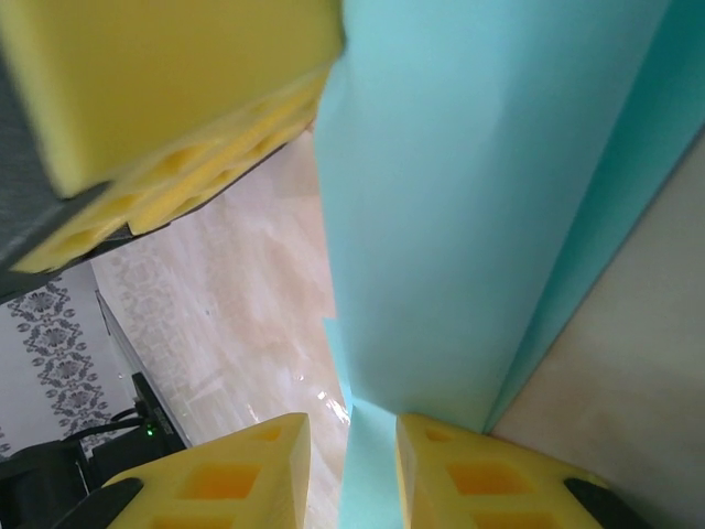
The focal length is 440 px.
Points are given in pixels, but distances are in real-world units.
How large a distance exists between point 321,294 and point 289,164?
3.3 centimetres

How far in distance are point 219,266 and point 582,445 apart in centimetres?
13.3

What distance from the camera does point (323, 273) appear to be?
0.10m

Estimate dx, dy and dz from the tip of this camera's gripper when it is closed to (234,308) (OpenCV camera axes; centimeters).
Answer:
(-4.6, -2.1, 7.0)

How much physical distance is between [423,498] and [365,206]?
0.05 metres

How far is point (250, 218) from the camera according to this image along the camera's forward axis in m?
0.13

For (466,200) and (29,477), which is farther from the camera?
(29,477)

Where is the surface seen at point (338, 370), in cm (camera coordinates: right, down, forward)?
(-0.4, 2.6, 11.2)

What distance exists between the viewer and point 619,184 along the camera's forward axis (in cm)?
4.9

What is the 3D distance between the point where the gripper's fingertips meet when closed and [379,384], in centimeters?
1.2

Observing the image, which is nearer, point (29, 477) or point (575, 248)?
point (575, 248)

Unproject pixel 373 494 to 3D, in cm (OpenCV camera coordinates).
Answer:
(0.5, 5.8, 11.1)

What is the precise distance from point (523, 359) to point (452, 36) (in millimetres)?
48

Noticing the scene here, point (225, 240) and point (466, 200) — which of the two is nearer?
point (466, 200)

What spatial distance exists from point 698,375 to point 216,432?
0.836 feet

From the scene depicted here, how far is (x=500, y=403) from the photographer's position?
0.07 meters

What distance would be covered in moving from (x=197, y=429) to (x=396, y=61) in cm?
29.8

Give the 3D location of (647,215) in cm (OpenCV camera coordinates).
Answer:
(3.3, -0.6, 4.8)

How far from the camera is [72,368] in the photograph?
63.4 cm

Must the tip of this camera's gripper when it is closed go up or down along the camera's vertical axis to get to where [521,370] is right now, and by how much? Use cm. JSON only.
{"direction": "up", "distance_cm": 1.9}

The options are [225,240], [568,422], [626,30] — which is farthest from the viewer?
[225,240]

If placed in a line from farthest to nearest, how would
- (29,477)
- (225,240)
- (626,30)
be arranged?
(29,477) > (225,240) > (626,30)

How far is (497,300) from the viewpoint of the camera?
0.07 m

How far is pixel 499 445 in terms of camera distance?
0.07 m

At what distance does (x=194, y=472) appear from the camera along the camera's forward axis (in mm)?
68

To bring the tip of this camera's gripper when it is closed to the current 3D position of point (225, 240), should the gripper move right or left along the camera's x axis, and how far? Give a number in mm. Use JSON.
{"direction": "left", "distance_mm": 45}

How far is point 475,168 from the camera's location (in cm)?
6.3
